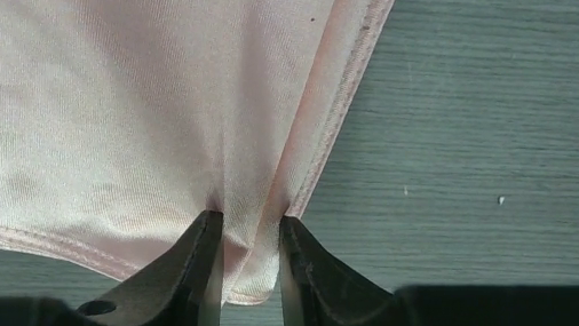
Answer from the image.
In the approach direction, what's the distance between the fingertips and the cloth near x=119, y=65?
About 24 millimeters along the axis.
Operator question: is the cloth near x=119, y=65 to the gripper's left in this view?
Yes.
